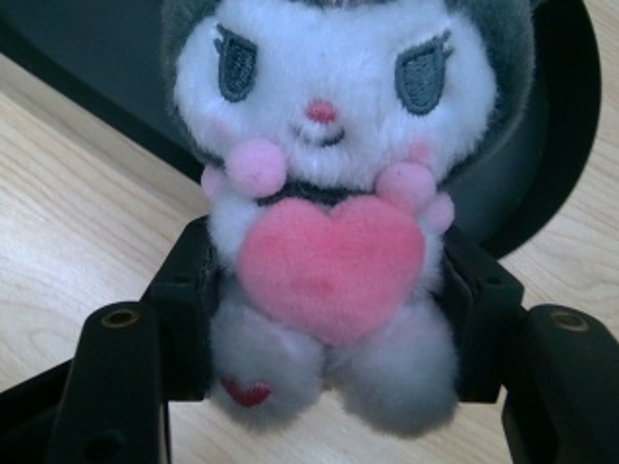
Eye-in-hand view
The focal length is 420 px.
Operator: If I'm looking through this camera, how far away is the surface at (x=51, y=136) (centimetres)? Round it.
Robot: 17
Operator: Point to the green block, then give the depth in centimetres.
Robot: Green block not visible.
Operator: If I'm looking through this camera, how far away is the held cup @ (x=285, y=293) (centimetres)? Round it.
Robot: No held cup in this image.
Operator: Guess how far the surface at (x=117, y=401) is from the lens. Use centimetres. Round it.
Robot: 5
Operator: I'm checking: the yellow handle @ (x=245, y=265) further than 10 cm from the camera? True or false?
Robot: No yellow handle visible.
Operator: Please give distance of the small plush toy @ (x=329, y=194) from the surface at (x=565, y=157). Use centimetres. Round it.
Robot: 16
